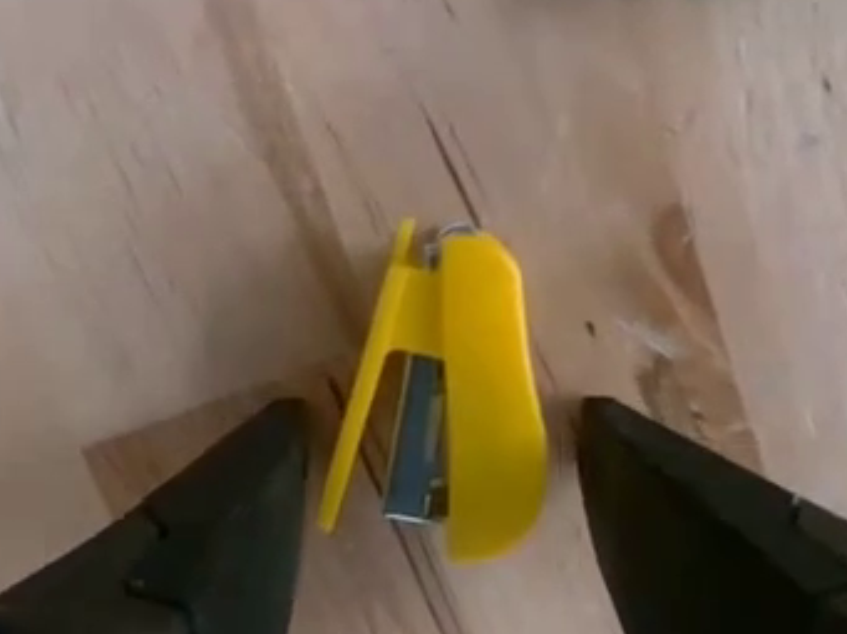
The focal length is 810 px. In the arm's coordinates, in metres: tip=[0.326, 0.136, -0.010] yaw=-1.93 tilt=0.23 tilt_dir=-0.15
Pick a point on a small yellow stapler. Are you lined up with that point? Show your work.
Small yellow stapler: at (455, 389)
Going straight down, the gripper lands at: (456, 430)
Error right in the picture ≈ -0.001 m
Error up in the picture ≈ 0.009 m
Picture right, in the arm's axes = (cos(yaw), sin(yaw)) = (cos(-1.93), sin(-1.93)) = (-0.352, -0.936)
Picture up, in the arm's axes = (-sin(yaw), cos(yaw)) = (0.936, -0.352)
Move = error right × picture right + error up × picture up = -0.001 × (-0.352, -0.936) + 0.009 × (0.936, -0.352) = (0.009, -0.002) m
Goal = tip + move = (0.326, 0.136) + (0.009, -0.002) = (0.335, 0.134) m
Distance to move = √(0.009² + (-0.002)²) = 0.009 m
Lined up (within 0.02 m)? 0.009 < 0.02, so yes
